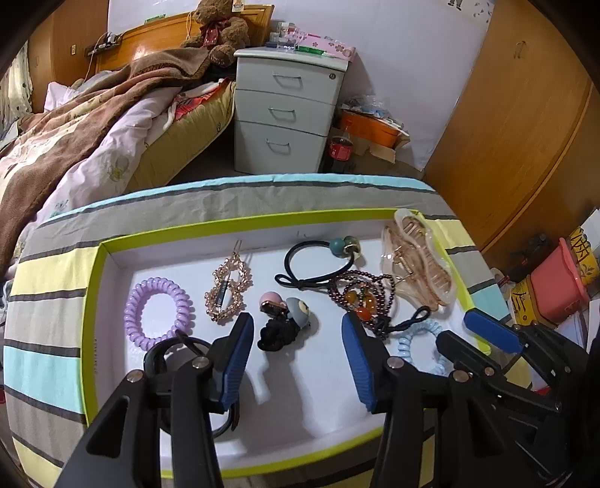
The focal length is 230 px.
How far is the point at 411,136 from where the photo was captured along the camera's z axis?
1.077 meters

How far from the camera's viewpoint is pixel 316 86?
2.093 feet

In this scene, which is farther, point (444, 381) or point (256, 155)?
point (256, 155)

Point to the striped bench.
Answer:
[48, 360]

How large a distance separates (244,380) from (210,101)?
0.867 meters

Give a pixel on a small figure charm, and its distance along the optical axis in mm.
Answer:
(287, 323), 134 mm

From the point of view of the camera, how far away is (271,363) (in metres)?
0.134

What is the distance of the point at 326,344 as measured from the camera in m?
0.147

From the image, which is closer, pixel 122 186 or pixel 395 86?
pixel 122 186

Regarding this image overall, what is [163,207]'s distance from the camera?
0.191m

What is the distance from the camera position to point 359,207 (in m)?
0.233

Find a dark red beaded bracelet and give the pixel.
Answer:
[359,297]

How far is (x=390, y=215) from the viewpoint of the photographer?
0.638 feet

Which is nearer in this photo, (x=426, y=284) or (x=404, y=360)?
(x=404, y=360)

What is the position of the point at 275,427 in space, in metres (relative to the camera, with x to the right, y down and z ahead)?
(-0.013, 0.101, 0.111)

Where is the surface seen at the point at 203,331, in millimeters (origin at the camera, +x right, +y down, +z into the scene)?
(-61, 48, 137)

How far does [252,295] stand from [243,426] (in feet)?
0.291

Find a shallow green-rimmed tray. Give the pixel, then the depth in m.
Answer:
[240,225], 0.159 m

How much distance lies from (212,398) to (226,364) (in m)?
0.016

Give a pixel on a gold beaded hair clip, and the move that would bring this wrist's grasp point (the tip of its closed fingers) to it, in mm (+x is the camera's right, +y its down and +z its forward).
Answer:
[227,291], offset (-48, -12, 25)

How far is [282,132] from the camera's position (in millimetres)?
817

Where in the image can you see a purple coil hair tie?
(158,311)

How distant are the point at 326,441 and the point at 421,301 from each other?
0.406 ft
